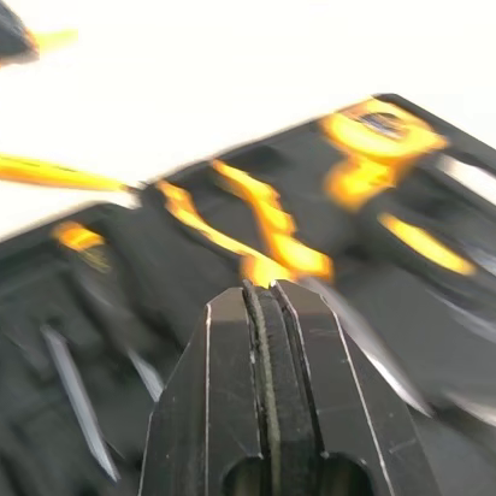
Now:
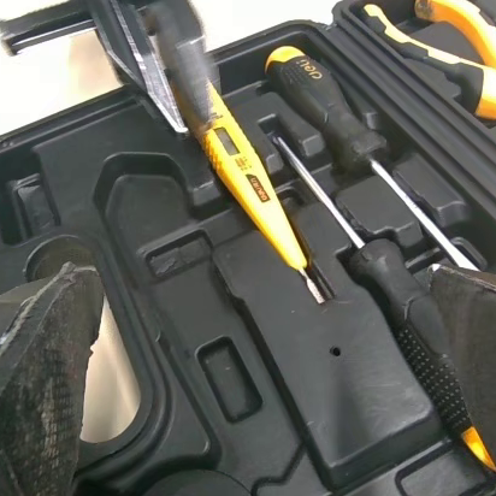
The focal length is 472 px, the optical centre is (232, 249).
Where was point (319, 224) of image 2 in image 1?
[69, 448]
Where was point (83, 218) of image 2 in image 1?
out of view
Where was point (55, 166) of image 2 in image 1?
out of view
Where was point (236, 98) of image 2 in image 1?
[35, 284]
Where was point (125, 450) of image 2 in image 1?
out of view
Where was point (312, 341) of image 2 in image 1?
out of view
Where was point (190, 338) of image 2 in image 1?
out of view
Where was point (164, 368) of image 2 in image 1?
out of view
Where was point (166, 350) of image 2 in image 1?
out of view
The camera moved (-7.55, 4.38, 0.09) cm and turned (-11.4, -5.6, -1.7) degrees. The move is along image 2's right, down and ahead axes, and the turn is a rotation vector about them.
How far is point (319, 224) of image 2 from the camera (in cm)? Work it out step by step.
In image 1: (69, 448)
Lens distortion: small
Without the rotation = (69, 448) rotated by (11.4, 5.6, 1.7) degrees = (123, 337)
Parallax in x = 123 - 319 = -196 px
Pixels from centre = 123 - 232 = -109 px
Depth = (focal length * move right - pixels from centre * move ahead) / parallax = (472 * (-7.55) - (-109) * 0.09) / (-196) = (-3563.6 - (-9.81)) / (-196) = -3553.79 / (-196) = 18.1 cm
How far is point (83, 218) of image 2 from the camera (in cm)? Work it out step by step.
In image 1: out of view, so can't triangulate
Depth: about 18.9 cm
